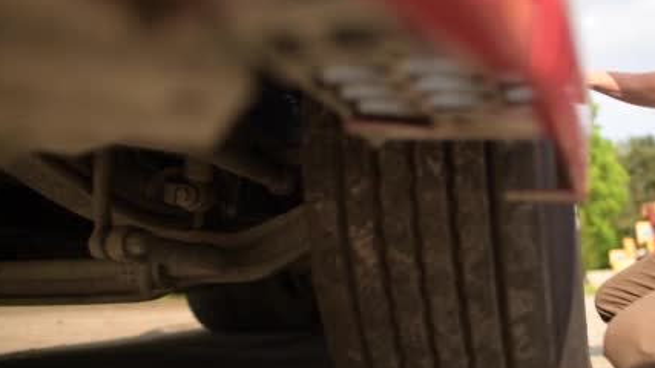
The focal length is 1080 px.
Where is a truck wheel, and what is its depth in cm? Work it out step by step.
Pixel: (256, 305)
Endpoints: (189, 305), (315, 305)
Span in the image = 315 − 189 = 126 px
Real span ≈ 51.3 cm
Depth = focal length × real span / span in the image = 1080 × 51.3 / 126 = 439.7 cm
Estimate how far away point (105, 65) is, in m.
1.296
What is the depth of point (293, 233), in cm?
231.8
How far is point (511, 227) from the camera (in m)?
2.064
